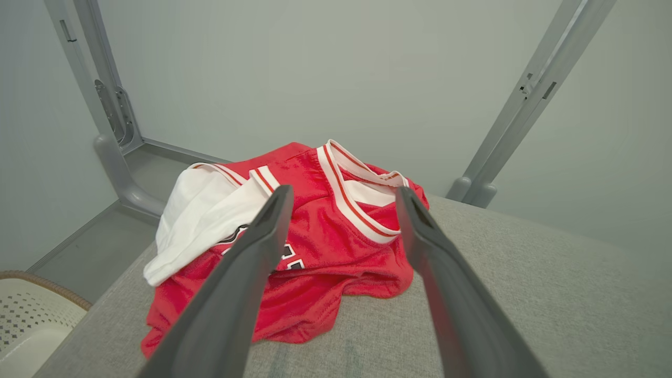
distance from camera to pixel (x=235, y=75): 63.5 centimeters
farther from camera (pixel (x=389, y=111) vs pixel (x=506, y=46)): pixel (x=389, y=111)
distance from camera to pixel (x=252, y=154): 77.1 centimeters
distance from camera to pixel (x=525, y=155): 57.6 centimeters
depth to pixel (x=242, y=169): 28.8 centimeters
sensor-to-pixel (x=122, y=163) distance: 58.5 centimeters
